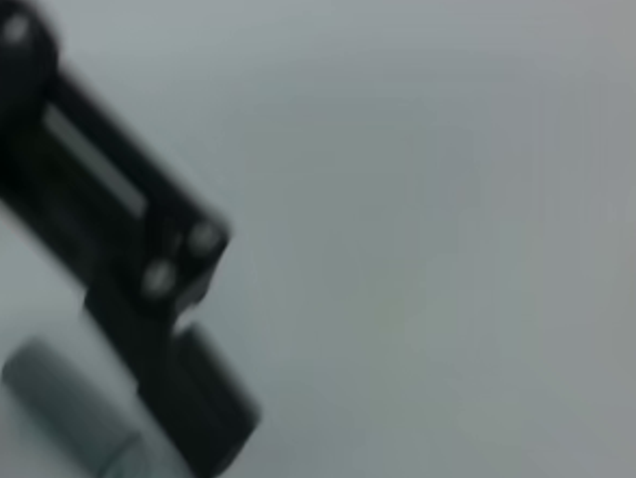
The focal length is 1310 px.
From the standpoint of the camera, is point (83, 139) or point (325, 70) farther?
point (325, 70)

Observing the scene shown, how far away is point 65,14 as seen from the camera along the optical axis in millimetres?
350

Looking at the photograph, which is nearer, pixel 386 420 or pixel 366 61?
pixel 386 420

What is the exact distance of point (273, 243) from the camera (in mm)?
314

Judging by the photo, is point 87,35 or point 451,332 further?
point 87,35

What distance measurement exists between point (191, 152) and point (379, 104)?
1.99 inches

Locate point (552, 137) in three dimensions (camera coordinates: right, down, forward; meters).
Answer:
(0.059, -0.026, 0.338)

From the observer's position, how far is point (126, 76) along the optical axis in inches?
13.37

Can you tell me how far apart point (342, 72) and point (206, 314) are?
82 millimetres

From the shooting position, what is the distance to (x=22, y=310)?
0.976 ft

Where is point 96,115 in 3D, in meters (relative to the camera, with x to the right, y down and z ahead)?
(-0.034, -0.019, 0.200)

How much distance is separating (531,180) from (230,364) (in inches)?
3.60

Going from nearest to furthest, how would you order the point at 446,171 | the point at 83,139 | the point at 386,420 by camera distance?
the point at 83,139 < the point at 386,420 < the point at 446,171

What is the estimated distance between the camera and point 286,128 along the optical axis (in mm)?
334

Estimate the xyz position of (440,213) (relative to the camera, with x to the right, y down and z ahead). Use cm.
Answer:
(3.0, -0.6, 32.2)

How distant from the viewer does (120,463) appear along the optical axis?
26.4 centimetres

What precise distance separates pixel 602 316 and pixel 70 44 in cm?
15.2

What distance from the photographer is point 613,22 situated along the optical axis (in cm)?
36.2

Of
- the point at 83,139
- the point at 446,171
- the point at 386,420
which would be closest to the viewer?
the point at 83,139

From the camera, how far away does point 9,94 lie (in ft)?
0.616

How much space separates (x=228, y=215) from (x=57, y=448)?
0.073 metres

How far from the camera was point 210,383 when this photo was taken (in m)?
0.194

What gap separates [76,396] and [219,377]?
8.5 centimetres
